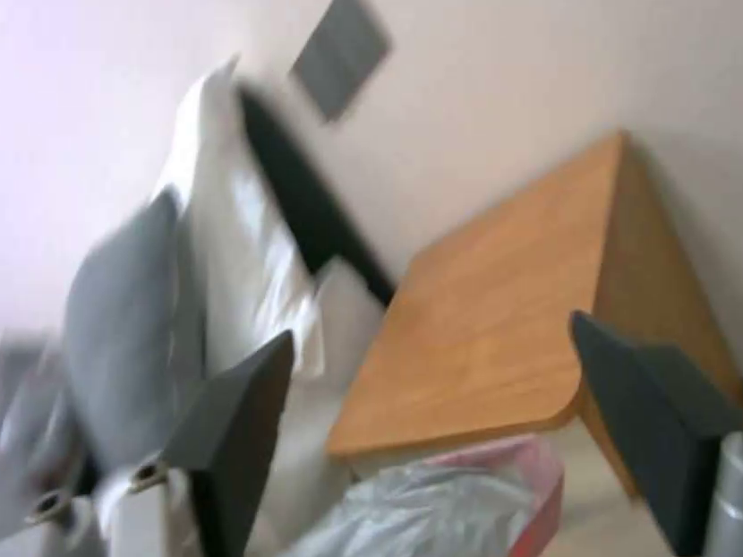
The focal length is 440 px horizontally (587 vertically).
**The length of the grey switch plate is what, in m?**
0.160

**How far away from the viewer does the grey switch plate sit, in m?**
0.658

